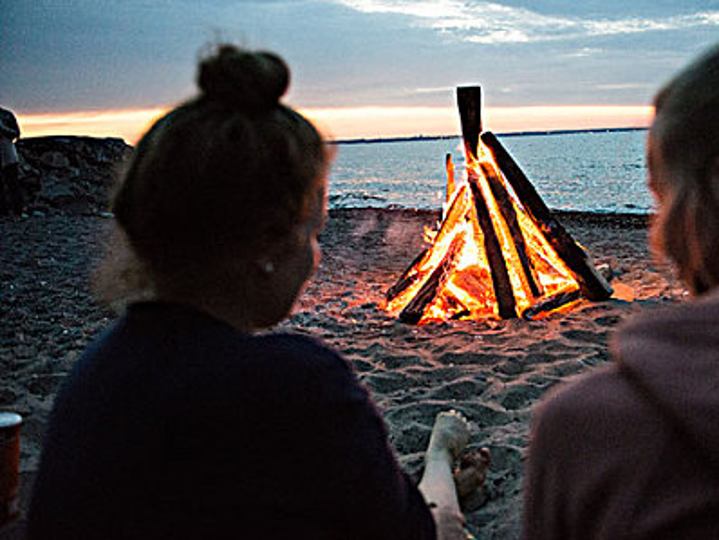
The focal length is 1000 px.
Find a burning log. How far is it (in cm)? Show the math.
Pixel: (494, 244)
Edge pixels: (472, 87), (503, 316)
Apparent size = √((503 − 472)² + (316 − 87)²) = 231 px
Physical size ≈ 115.0 cm
Depth = focal length × physical size / apparent size = 1000 × 115.0 / 231 = 497.8 cm
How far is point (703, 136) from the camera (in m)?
2.074
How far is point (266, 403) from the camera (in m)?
2.193
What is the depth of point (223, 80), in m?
2.239
